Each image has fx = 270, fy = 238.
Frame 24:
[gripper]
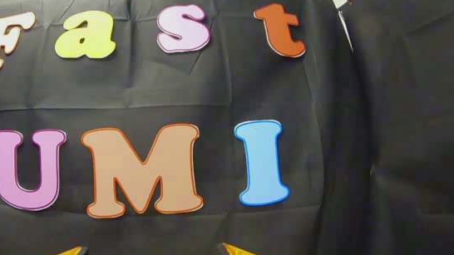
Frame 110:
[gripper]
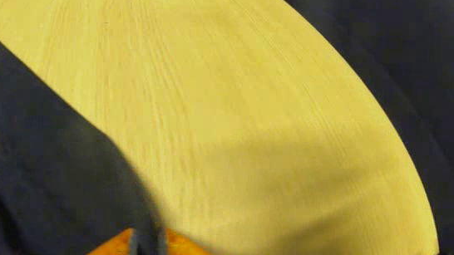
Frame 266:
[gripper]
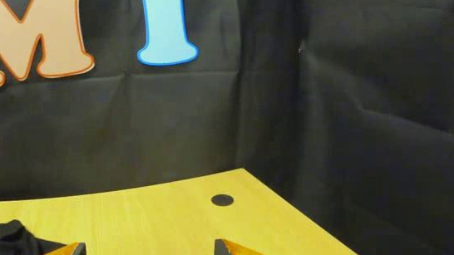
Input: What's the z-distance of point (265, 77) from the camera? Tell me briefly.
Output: Roughly 0.853 metres from the viewpoint.
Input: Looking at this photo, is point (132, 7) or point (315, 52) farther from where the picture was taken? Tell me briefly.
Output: Point (315, 52) lies farther out.
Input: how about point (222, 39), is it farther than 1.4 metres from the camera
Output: no
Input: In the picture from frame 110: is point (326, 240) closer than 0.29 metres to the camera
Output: yes
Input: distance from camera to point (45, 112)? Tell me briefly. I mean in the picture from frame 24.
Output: Estimated at 0.736 metres.
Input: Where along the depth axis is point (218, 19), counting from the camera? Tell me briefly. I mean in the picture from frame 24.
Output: Roughly 0.976 metres.
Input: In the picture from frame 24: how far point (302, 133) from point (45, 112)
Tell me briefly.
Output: I get 0.853 metres.
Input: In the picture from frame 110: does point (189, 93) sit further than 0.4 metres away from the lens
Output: no
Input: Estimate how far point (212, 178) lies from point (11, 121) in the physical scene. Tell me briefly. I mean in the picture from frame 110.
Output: They're about 0.152 metres apart.
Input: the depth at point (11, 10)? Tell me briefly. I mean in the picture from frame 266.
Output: Somewhere near 0.472 metres.
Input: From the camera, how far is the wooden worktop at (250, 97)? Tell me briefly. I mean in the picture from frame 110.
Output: I'd say 0.218 metres.
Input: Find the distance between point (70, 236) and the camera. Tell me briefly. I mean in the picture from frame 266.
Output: About 0.455 metres from the camera.
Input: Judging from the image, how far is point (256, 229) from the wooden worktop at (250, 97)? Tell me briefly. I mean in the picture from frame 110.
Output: Around 0.115 metres, point to point.
